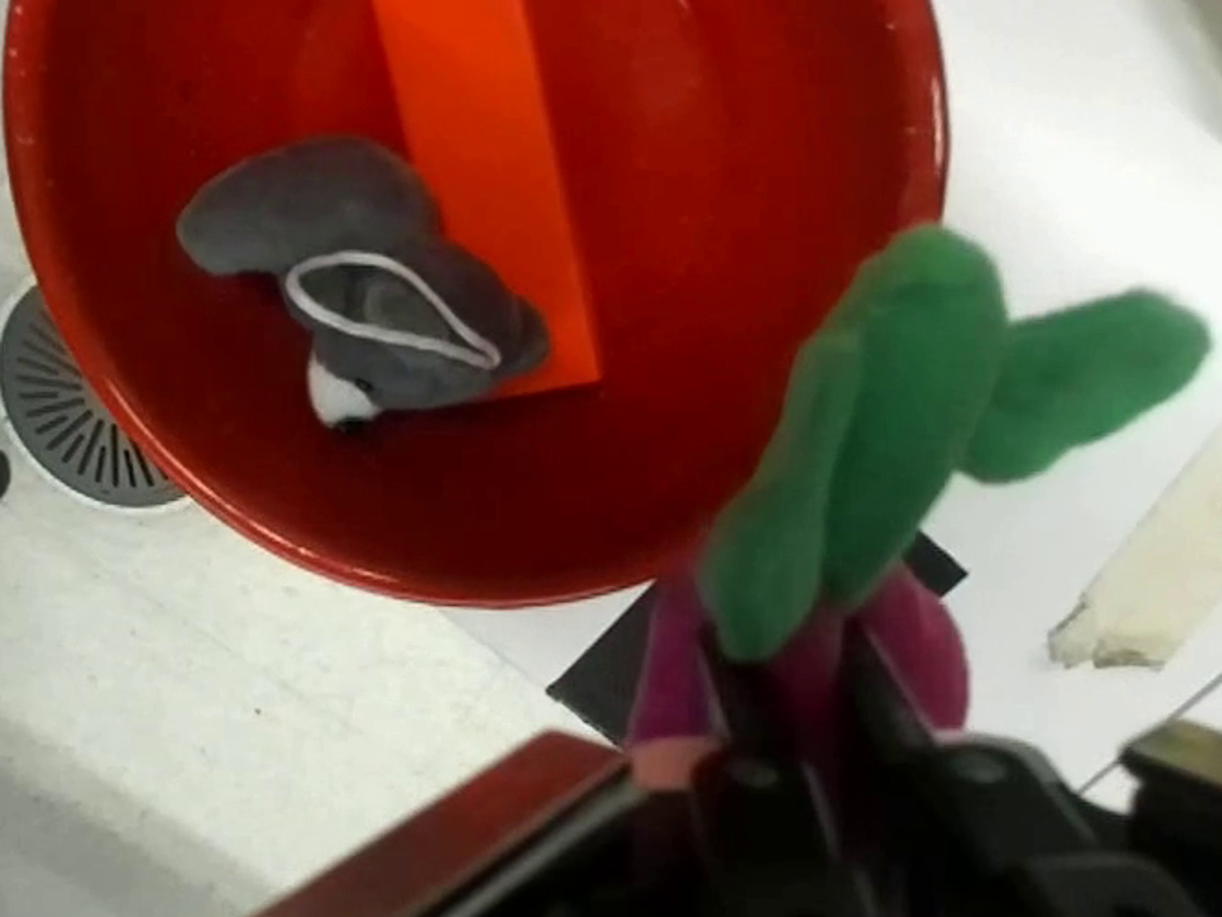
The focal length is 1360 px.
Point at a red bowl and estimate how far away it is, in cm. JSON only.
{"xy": [736, 36], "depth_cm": 25.3}
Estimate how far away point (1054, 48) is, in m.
0.253
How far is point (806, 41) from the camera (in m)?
0.236
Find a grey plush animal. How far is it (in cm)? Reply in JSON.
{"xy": [317, 217], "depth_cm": 24.1}
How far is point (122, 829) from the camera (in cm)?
152.4
